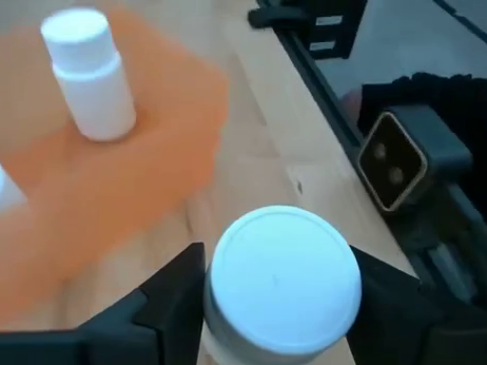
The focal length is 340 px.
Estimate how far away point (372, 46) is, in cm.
163.5
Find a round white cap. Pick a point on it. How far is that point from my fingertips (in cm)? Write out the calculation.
Where the fingertips would meet: pixel (264, 253), depth: about 11.0 cm
Round white cap: pixel (285, 274), depth: about 7.5 cm
Forward = object depth - fingertip depth = 7.5 - 11.0 = -3.5 cm
Right of the fingertips: about 0.1 cm
Down from the fingertips: about -0.1 cm
Straight-line distance = sqrt(forward^2 + right^2 + down^2) = sqrt((-3.5)^2 + 0.1^2 + (-0.1)^2) = 3.5 cm
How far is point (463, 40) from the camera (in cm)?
169.1
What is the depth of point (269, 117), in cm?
24.2
